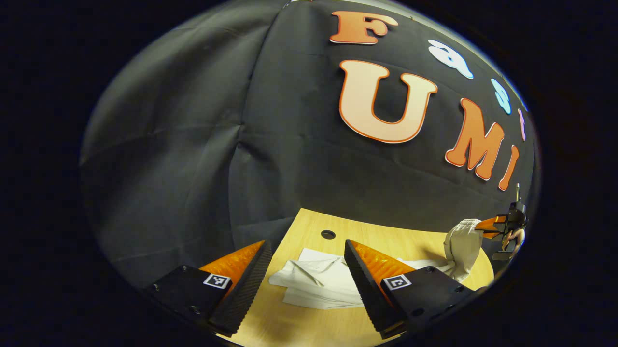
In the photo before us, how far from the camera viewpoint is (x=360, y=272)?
88mm

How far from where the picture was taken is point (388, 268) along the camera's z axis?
0.08m

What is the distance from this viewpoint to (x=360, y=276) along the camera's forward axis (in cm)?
8.5

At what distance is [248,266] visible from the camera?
3.45 inches

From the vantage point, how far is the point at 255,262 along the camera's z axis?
0.10m

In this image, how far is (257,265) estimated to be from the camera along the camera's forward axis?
0.316 ft

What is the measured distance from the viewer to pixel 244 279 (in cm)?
7.1

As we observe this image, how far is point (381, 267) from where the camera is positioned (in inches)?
3.31

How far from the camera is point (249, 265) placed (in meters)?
0.09
